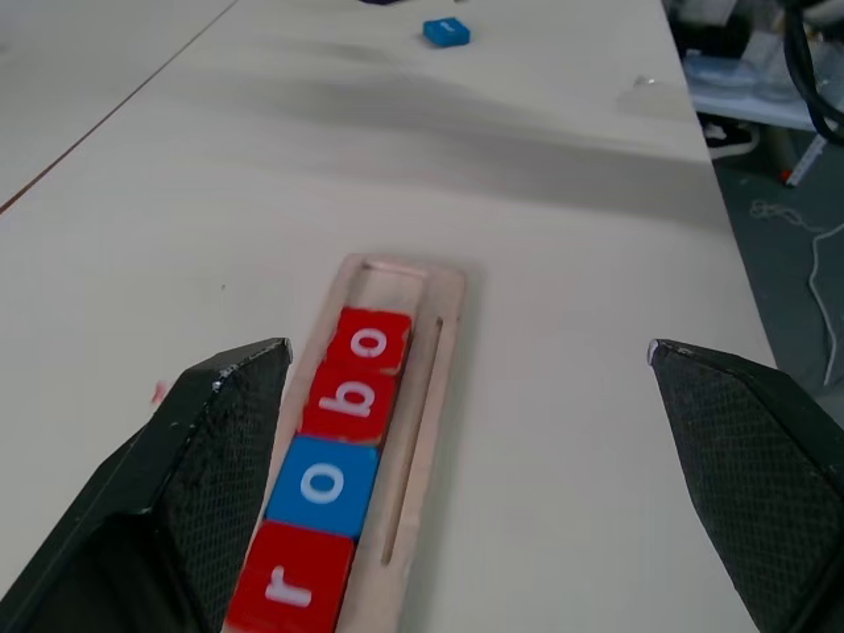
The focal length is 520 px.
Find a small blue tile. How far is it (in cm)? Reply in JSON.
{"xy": [447, 32], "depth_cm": 38.6}
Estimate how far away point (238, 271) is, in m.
0.233
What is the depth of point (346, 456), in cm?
17.7
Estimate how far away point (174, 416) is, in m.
0.066
